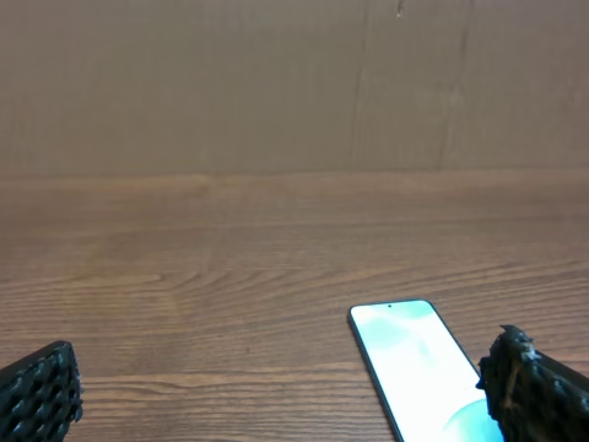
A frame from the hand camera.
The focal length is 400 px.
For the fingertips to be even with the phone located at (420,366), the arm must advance 14.9 cm.
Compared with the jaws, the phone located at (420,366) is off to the right.
